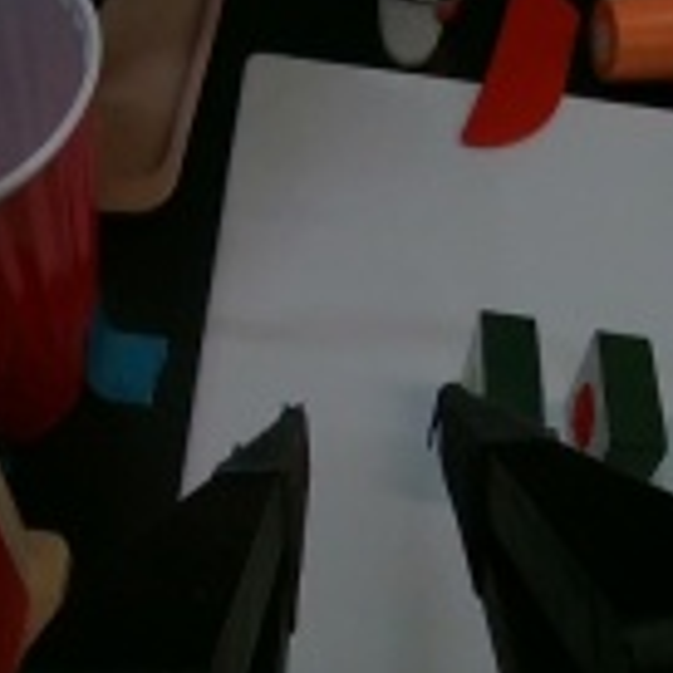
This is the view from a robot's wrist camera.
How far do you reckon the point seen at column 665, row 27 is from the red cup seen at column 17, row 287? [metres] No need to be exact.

0.31

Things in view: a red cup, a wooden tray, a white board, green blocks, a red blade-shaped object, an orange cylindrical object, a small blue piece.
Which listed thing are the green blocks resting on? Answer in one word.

Board

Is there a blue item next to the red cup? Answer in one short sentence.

Yes, there is a small blue item beside the red cup.

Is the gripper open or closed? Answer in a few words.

It is open.

